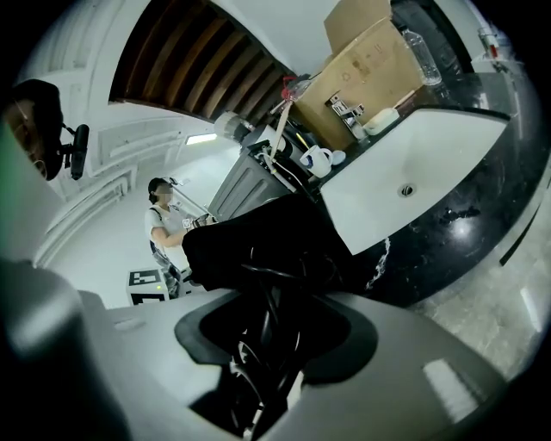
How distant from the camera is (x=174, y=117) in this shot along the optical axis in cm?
146.0

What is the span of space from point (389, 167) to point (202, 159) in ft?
11.954

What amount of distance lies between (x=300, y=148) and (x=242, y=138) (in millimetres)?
725

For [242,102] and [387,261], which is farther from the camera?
[242,102]

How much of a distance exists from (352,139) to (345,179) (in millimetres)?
209

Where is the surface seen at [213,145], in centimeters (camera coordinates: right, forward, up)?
(-180.9, 331.6, 214.2)

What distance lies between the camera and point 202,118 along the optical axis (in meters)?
1.421

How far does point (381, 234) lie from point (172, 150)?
3.131 m

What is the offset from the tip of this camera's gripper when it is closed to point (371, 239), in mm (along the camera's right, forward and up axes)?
(150, 60, 24)

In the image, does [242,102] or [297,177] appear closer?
[297,177]

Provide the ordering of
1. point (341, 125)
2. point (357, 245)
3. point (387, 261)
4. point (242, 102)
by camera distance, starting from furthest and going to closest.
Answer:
point (242, 102), point (341, 125), point (357, 245), point (387, 261)

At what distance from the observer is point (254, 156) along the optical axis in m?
0.634

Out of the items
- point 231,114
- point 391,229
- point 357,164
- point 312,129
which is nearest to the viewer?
point 391,229

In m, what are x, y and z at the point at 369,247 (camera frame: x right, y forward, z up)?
(0.135, 0.161, -0.041)

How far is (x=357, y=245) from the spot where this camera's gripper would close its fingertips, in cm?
15.2

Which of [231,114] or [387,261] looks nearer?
[387,261]

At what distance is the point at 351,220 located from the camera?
0.736 feet

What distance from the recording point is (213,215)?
0.880 m

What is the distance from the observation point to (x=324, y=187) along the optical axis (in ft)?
1.288

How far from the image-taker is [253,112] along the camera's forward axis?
6.103 feet

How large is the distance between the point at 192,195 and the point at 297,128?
2.154 meters

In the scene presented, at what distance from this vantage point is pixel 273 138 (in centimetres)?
130.1

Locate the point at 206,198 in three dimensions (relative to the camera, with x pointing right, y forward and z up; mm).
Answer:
(-1386, 2436, 417)

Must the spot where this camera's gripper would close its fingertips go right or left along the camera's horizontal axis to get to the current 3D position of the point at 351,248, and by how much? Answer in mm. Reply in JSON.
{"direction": "right", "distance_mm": 125}

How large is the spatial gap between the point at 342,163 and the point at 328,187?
103 mm

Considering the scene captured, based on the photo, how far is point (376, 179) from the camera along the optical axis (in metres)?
0.234
